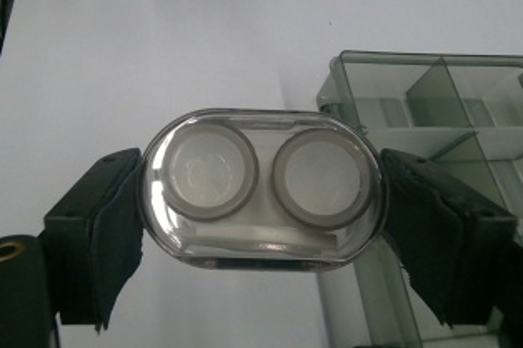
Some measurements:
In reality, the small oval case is 3.5 centimeters wide.
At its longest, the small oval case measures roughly 5.2 centimeters.
